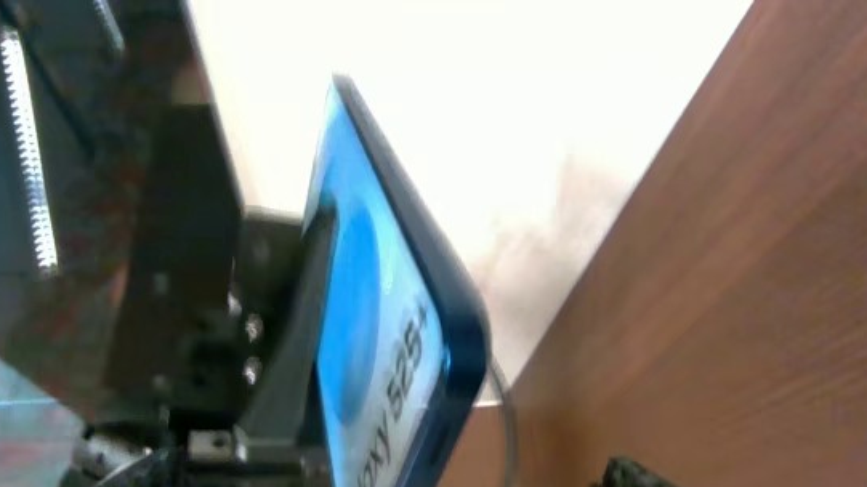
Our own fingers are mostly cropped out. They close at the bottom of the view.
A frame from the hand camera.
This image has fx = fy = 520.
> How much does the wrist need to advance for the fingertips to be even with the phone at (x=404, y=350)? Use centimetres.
1.4
